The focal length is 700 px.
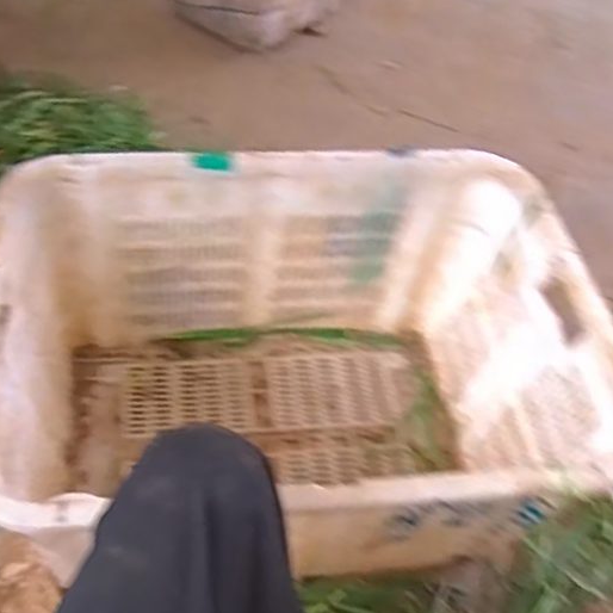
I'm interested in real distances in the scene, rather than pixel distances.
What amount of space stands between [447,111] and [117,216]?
91.1cm

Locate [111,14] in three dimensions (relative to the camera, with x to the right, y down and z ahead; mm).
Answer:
(-475, -710, 1678)

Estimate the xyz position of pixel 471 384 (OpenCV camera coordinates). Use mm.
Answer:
(236, 113, 1043)

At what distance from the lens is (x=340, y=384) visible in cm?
110.0

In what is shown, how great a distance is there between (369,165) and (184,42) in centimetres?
88.9

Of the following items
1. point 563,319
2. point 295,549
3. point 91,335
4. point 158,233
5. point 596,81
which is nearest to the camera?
point 295,549

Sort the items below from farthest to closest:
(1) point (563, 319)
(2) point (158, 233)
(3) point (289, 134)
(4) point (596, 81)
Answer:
(4) point (596, 81), (3) point (289, 134), (2) point (158, 233), (1) point (563, 319)

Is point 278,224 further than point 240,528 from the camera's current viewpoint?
Yes

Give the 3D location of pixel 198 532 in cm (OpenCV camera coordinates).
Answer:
(-7.2, 15.0, 46.1)

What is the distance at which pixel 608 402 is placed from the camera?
0.756 metres

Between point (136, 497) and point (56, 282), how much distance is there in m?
0.555

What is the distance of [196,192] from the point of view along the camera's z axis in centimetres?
88.9

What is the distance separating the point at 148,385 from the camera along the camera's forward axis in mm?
1046

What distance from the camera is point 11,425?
72.1cm

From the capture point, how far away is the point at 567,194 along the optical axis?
1449 mm

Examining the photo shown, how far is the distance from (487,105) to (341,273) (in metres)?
0.722

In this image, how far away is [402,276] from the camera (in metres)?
1.087

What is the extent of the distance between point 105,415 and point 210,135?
0.634m

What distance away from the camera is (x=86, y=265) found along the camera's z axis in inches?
37.43

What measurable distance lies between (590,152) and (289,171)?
90.1cm

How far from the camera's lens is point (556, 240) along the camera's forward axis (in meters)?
0.890

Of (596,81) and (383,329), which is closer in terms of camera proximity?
(383,329)

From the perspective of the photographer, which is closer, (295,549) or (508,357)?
(295,549)
